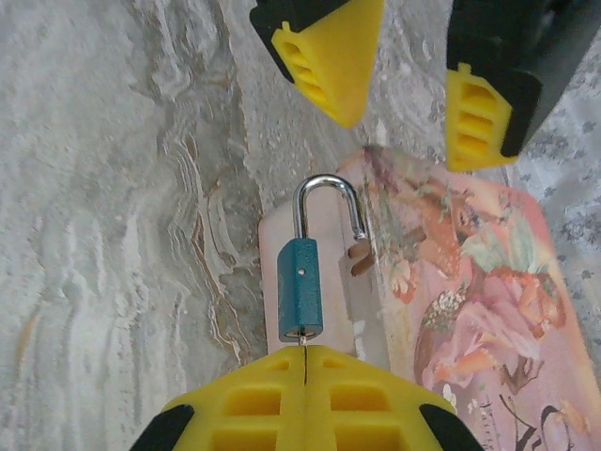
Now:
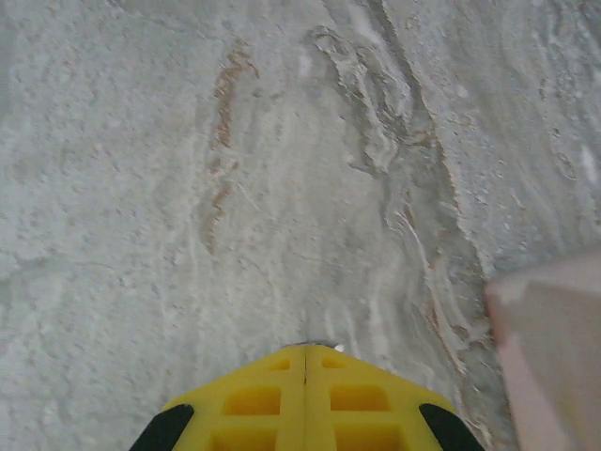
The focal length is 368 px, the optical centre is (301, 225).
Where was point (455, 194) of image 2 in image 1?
[246, 136]
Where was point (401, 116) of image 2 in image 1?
[201, 53]
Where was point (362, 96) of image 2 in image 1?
[159, 24]
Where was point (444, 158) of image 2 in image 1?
[241, 101]
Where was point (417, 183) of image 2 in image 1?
[206, 118]
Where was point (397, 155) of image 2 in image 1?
[189, 88]
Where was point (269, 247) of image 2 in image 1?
[4, 149]
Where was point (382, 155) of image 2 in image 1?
[171, 85]
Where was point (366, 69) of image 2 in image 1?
[170, 1]
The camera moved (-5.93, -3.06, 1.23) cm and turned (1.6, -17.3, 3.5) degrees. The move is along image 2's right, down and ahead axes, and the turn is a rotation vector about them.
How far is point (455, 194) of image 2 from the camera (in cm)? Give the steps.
Match in image 1: (246, 136)
Lens distortion: small
With the camera's turn undone = (246, 136) rotated by (-1.6, 17.3, -3.5) degrees = (353, 147)
Shift in x = 353 - 455 = -102 px
Pixels from centre = 353 - 301 = 52 px
Depth = (focal length · move right - pixels from centre · move ahead) / shift = (368 · (-5.93) - 52 · 1.23) / (-102) = (-2182.24 - 63.96) / (-102) = -2246.2 / (-102) = 22.0 cm
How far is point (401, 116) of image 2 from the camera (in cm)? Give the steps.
Match in image 1: (201, 53)
Lens distortion: small
With the camera's turn undone = (201, 53) rotated by (-1.6, 17.3, -3.5) degrees = (306, 74)
Shift in x = 306 - 401 = -95 px
Pixels from centre = 306 - 301 = 5 px
Depth = (focal length · move right - pixels from centre · move ahead) / shift = (368 · (-5.93) - 5 · 1.23) / (-95) = (-2182.24 - 6.15) / (-95) = -2188.39 / (-95) = 23.0 cm
